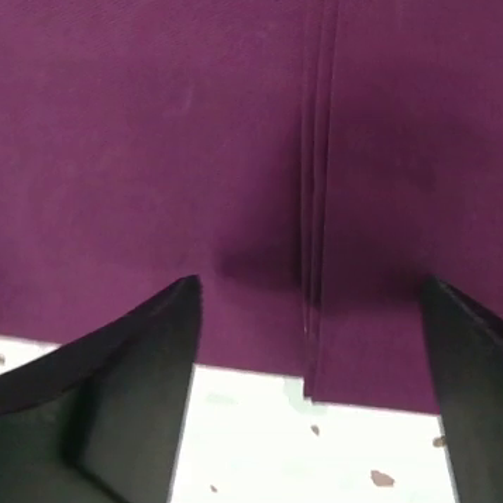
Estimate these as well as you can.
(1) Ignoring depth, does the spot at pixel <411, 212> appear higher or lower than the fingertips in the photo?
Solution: The spot at pixel <411, 212> is higher in the photo.
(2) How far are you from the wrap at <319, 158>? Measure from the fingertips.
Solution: 35 mm, roughly.
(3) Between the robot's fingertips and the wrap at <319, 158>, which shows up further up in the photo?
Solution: In the photo, the wrap at <319, 158> appears further up.
